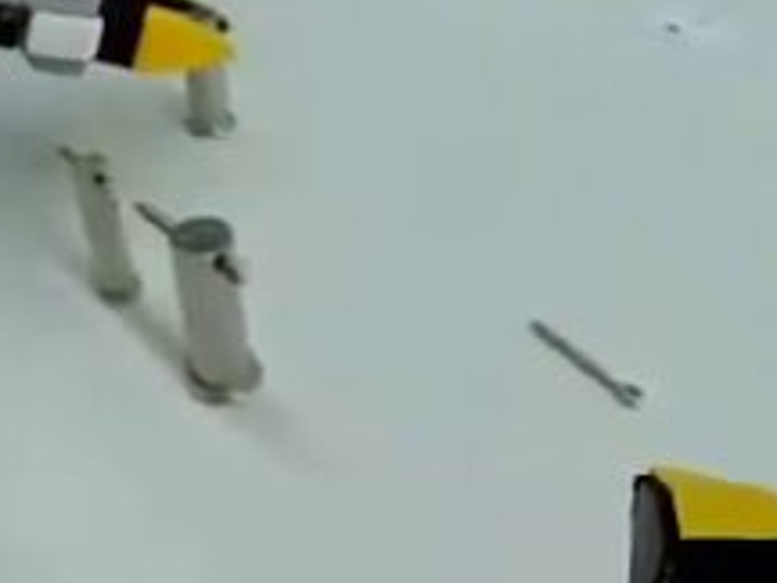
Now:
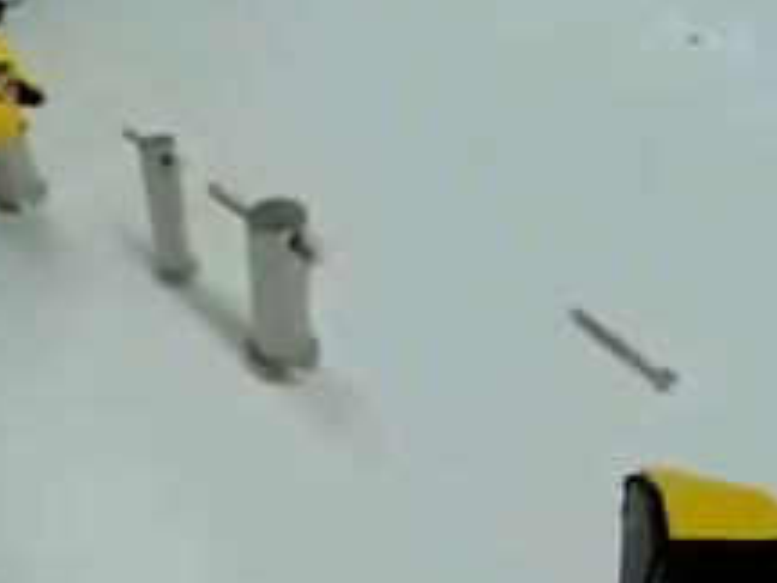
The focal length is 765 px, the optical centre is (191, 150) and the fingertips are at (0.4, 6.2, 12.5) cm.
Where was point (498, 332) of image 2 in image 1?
[451, 348]
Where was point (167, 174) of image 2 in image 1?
[101, 192]
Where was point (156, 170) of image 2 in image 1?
[89, 189]
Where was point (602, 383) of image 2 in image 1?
[563, 399]
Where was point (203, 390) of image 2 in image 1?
[141, 413]
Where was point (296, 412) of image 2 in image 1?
[238, 435]
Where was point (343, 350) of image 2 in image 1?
[286, 370]
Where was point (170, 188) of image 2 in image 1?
[106, 206]
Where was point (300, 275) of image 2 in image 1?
[229, 296]
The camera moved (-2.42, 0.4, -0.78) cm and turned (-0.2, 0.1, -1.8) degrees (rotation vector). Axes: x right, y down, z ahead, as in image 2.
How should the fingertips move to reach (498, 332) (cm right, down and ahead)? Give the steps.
Same point in image 1: (451, 348)
Lens distortion: too large to triangulate
Estimated depth ≈ 26.2 cm
Right of the camera ≈ 11.4 cm
Down from the camera ≈ 6.8 cm
From the fingertips = (right, down, depth) - fingertips = (11.4, 6.8, 26.2) - (0.4, 6.2, 12.5) = (11.0, 0.6, 13.7) cm
Between the fingers? no
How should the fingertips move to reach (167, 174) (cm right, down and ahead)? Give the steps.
Same point in image 1: (101, 192)
Lens distortion: small
Without the rotation = (101, 192) rotated by (0.2, -0.1, 1.8) degrees = (98, 186)
Disparity in x = 98 - 167 = -69 px
Pixels from centre = 98 - 191 = -93 px
Depth = (focal length · move right - pixels from centre · move ahead) / disparity = (765 · (-2.42) - (-93) · (-0.78)) / (-69) = (-1851.3 - 72.54) / (-69) = -1923.84 / (-69) = 27.9 cm
Right of the camera = (x - centre x) · depth / focal length = (167 - 191) · 27.9 / 765 = -0.9 cm
Down from the camera = (y - centre y) · depth / focal length = (174 - 150) · 27.9 / 765 = 0.9 cm
From the fingertips = (right, down, depth) - fingertips = (-0.9, 0.9, 27.9) - (0.4, 6.2, 12.5) = (-1.3, -5.3, 15.4) cm
Between the fingers? no
